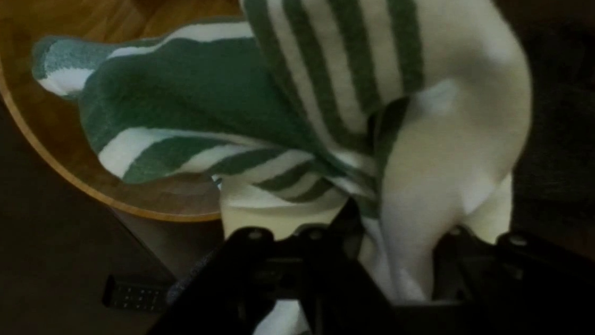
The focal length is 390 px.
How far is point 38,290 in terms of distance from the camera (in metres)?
0.523

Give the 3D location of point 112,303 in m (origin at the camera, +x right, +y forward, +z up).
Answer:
(-0.255, 0.552, -0.189)

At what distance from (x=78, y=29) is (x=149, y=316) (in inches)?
15.66

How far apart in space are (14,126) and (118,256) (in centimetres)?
20.1

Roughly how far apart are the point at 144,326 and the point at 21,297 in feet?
0.520

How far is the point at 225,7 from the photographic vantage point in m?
0.403

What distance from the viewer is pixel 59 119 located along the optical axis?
0.360m

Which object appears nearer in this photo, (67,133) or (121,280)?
(67,133)

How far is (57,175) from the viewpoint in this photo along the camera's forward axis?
0.481m

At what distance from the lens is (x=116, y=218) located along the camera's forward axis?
513 millimetres

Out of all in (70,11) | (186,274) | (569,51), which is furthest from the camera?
(186,274)

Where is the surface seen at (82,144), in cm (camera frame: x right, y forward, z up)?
(-20.0, 37.2, 2.2)

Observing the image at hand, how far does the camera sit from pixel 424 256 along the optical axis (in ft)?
0.416

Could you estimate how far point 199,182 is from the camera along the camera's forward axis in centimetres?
42.1

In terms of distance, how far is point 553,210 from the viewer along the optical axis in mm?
410

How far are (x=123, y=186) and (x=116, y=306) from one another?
25.9 cm

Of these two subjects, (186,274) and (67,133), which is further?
(186,274)
